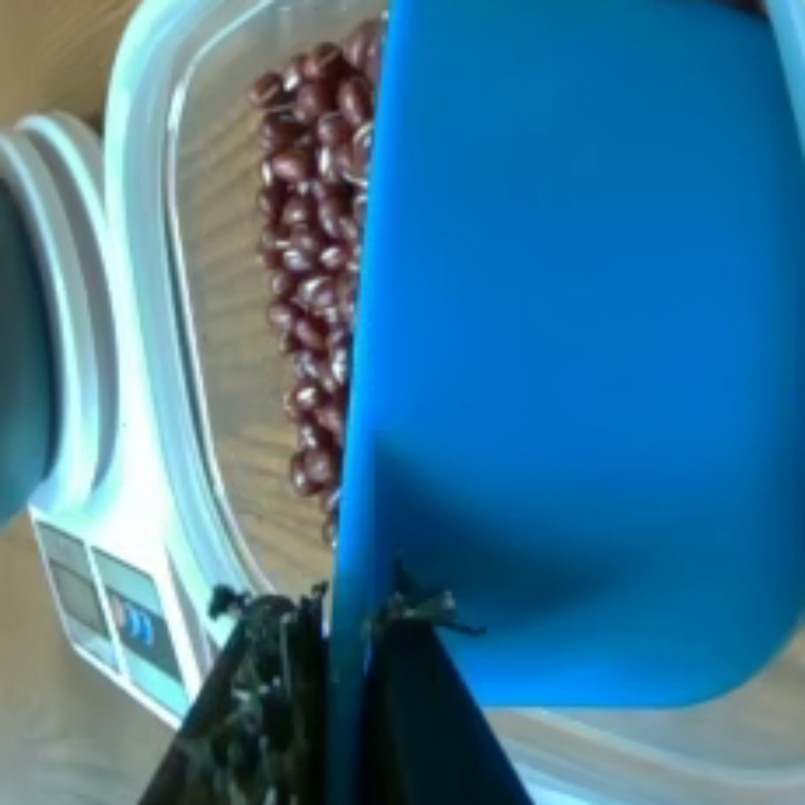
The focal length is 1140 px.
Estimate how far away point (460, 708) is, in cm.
7.2
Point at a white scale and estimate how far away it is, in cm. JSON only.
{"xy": [131, 614], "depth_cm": 40.0}
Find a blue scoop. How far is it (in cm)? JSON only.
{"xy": [596, 446], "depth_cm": 10.0}
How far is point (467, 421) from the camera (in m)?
0.100
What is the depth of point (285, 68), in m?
0.191
